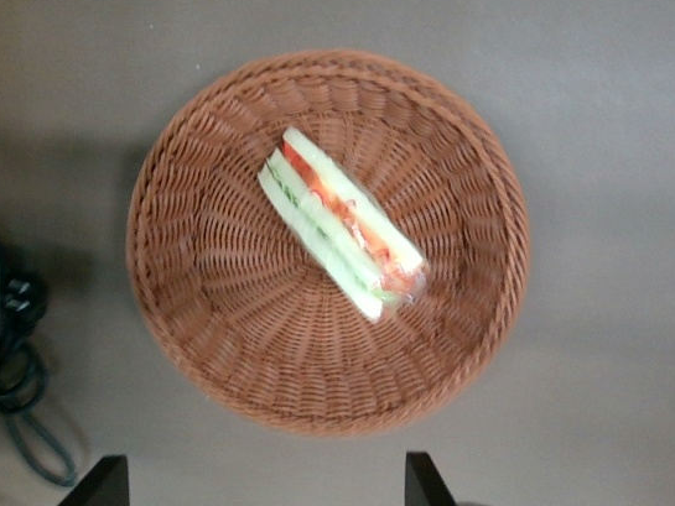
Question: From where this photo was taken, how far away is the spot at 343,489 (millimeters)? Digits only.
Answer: 477

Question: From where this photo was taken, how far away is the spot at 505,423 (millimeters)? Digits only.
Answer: 452

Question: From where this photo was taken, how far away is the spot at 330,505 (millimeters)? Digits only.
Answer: 482

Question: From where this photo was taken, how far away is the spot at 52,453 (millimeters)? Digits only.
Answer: 471

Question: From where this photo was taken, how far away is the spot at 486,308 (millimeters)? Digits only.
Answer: 370

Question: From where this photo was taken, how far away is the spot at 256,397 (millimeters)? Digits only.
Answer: 400

